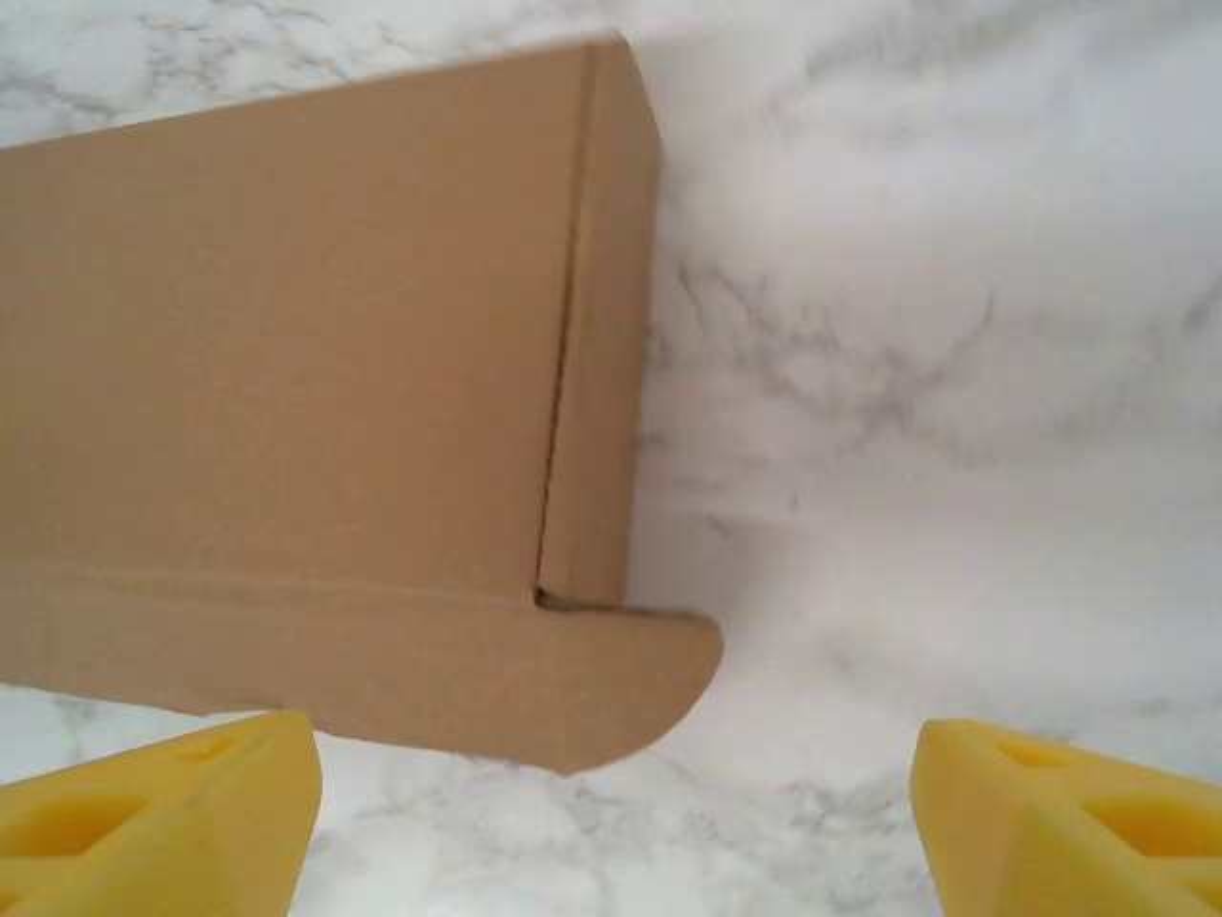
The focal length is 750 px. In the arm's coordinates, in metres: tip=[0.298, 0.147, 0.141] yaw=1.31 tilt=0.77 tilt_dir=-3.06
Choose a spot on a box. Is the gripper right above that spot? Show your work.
Box: pixel (325, 333)
Spot straight below the gripper: (757, 715)
Offset right in the picture ≈ -0.112 m
Offset up in the picture ≈ 0.106 m
Picture right, in the arm's axes = (cos(yaw), sin(yaw)) = (cos(1.31), sin(1.31)) = (0.258, 0.966)
Picture up, in the arm's axes = (-sin(yaw), cos(yaw)) = (-0.966, 0.258)
Move = offset right · picture right + offset up · picture up = -0.112 · (0.258, 0.966) + 0.106 · (-0.966, 0.258) = (-0.131, -0.081) m
New position = tip + move = (0.298, 0.147) + (-0.131, -0.081) = (0.167, 0.066) m
Length of the move = √((-0.131)² + (-0.081)²) = 0.154 m
Lined up (within 0.02 m)? 0.154 ≥ 0.02, so no
